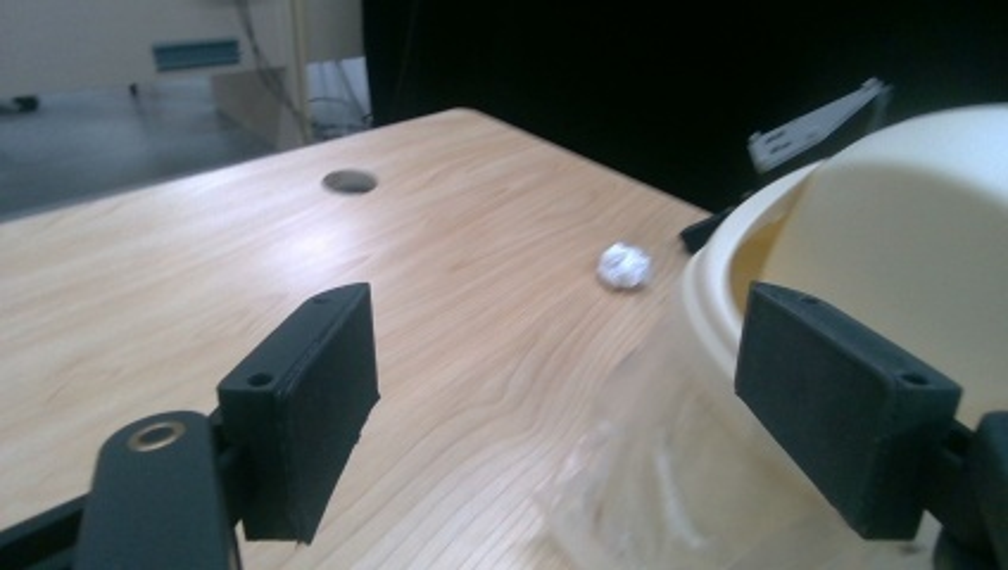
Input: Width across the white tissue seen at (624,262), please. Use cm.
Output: Somewhere near 3.9 centimetres.
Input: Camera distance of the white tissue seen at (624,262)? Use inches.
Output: About 15.9 inches.
